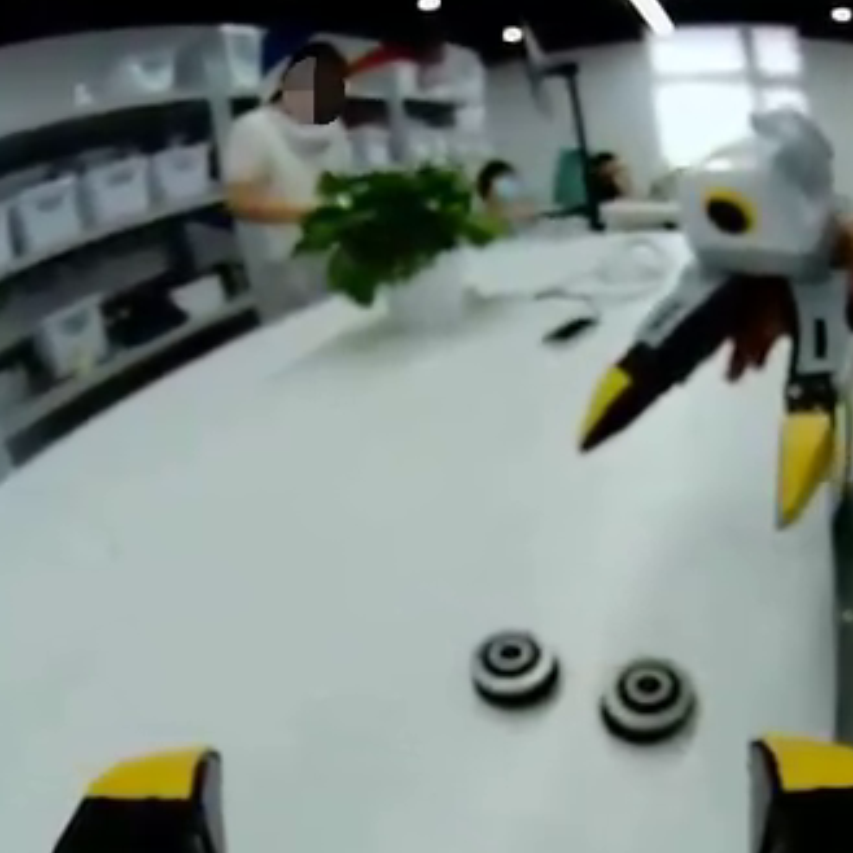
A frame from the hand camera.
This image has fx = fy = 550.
(1) need width of the small metal wheel at (517, 670)
Solution: Around 4.1 cm.
(2) distance from camera to the green leafy plant?
Solution: Around 77.1 cm.
